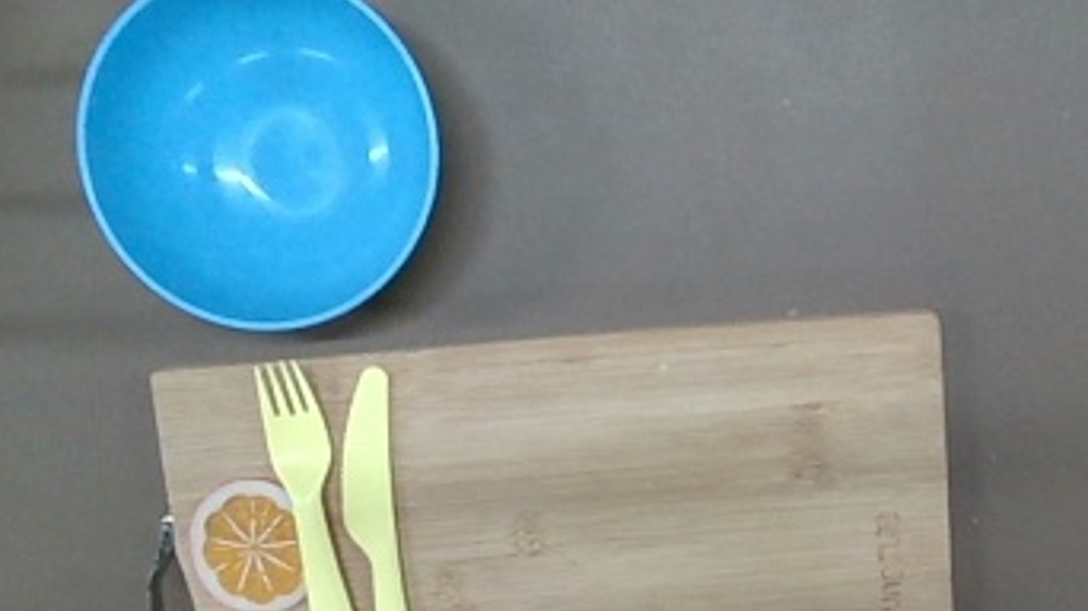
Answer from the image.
<question>How far does the camera sit from the orange at pixel column 243, row 526? (Unit: centimetres) Leave out the unit.</question>
<answer>52.0</answer>
<question>Let me know whether the orange at pixel column 243, row 526 exceeds 7 cm in width. Return a boolean.</question>
<answer>false</answer>
<question>Could you work out the distance between the orange at pixel column 243, row 526 and the cutting board at pixel column 676, row 533? (Unit: centimetres) Leave out the unit.</question>
<answer>18.3</answer>
